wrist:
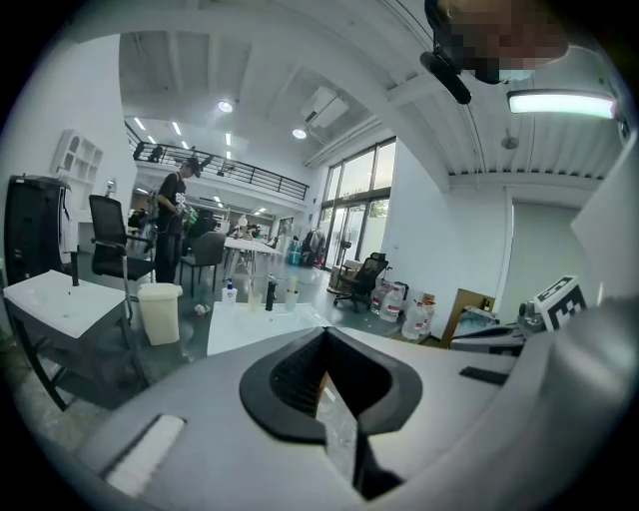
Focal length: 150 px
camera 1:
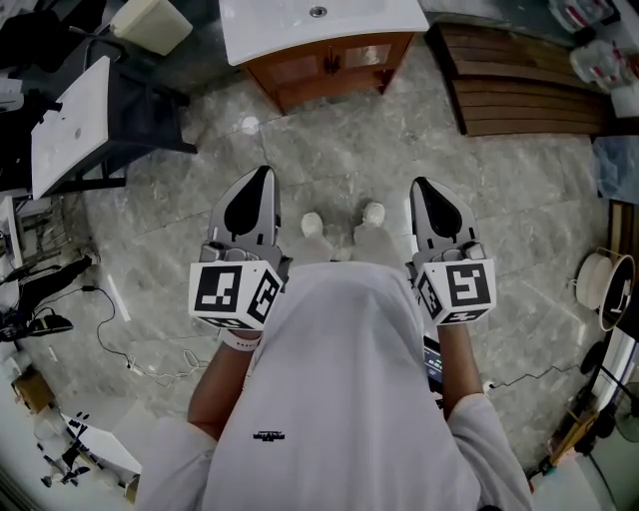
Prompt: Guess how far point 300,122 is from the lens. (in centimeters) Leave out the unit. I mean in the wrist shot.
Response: 467

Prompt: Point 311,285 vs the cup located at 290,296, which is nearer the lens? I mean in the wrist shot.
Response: cup located at 290,296

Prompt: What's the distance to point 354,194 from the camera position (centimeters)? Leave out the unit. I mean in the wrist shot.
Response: 453

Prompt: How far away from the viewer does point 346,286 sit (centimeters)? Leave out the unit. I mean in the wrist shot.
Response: 337

